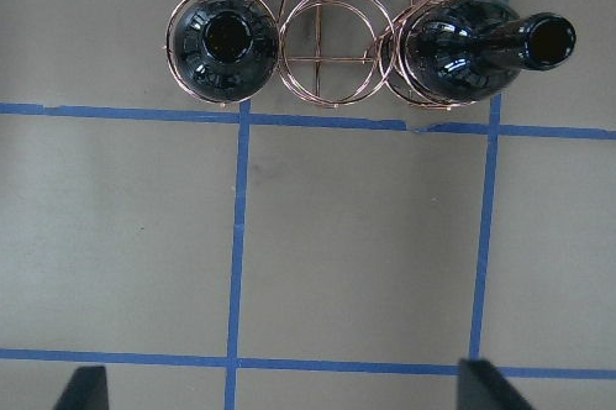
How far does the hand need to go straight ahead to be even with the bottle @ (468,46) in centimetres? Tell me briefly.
Approx. 20 centimetres.
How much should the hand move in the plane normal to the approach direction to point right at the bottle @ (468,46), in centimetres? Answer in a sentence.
In the end effector's frame, pointing the fingers straight at the bottle @ (468,46) calls for a shift of 13 centimetres to the right and 11 centimetres up.
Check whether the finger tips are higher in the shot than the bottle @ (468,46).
No.
